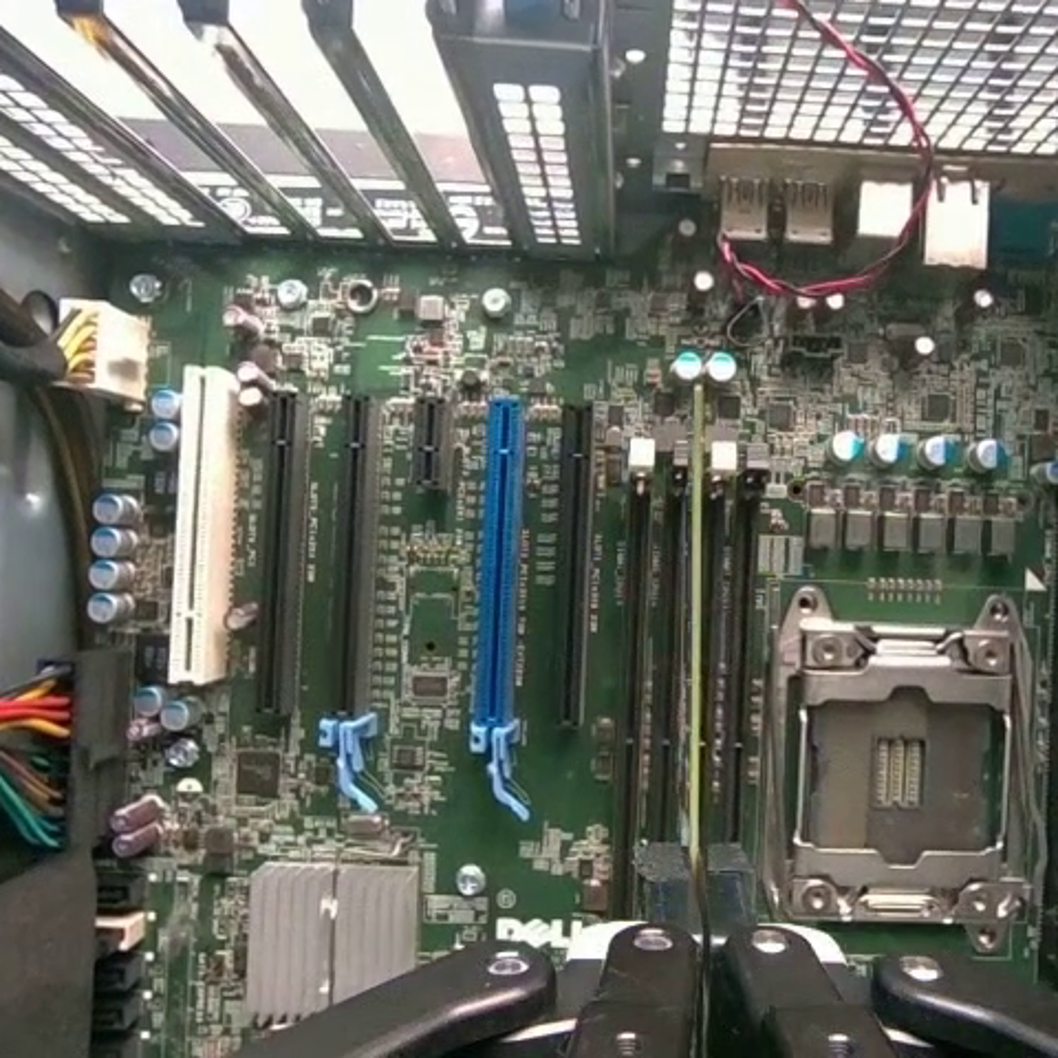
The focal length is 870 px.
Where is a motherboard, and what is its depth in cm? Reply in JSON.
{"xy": [488, 538], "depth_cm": 24.2}
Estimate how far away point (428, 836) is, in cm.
24.7
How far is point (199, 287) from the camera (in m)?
0.25
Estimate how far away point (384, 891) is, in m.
0.24
